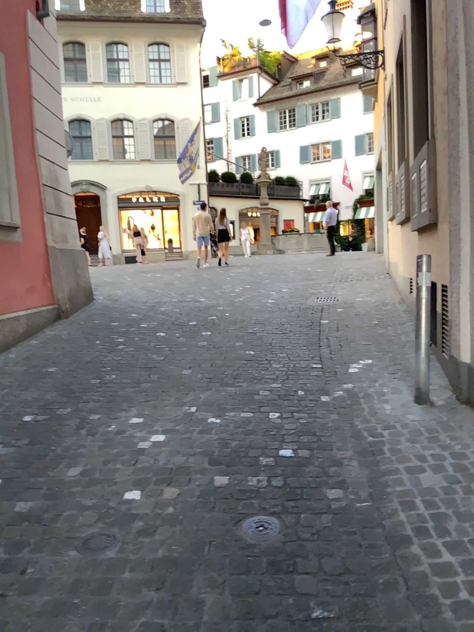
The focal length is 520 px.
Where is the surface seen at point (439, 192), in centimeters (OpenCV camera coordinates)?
(166, -95, 429)

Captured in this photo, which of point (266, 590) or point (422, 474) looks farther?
point (422, 474)

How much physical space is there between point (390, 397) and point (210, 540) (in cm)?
203

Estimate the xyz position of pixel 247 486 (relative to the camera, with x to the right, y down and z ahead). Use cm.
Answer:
(6, 94, 279)

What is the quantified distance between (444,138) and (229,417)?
2.66m

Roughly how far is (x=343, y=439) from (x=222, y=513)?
1.05 metres

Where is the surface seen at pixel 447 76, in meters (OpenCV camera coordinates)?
(1.51, -1.66, 3.74)

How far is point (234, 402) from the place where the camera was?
3990 millimetres

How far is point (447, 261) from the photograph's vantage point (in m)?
4.09

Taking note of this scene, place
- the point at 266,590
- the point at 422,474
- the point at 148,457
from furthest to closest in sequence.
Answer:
the point at 148,457
the point at 422,474
the point at 266,590

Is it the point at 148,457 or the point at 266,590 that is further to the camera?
the point at 148,457

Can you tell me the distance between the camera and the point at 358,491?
268cm

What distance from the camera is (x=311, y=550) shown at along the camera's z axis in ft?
7.36

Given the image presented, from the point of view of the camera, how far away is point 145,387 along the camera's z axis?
439 centimetres

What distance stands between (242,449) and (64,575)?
131 cm

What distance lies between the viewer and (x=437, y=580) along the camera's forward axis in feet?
6.68

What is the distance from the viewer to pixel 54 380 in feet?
15.4

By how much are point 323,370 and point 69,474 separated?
241 cm

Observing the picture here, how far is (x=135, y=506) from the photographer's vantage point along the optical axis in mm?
2645

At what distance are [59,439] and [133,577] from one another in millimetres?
1546

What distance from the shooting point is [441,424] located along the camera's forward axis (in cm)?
336

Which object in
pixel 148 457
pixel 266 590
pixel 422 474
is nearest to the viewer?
pixel 266 590
